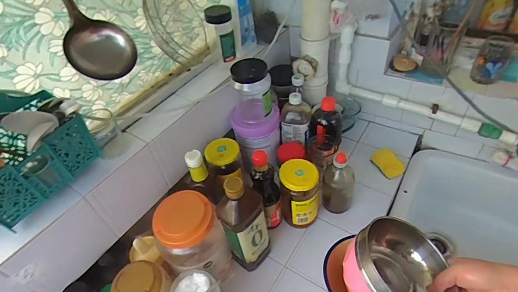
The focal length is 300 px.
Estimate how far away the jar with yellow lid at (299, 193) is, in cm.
70.5
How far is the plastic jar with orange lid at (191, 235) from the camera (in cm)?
64.2
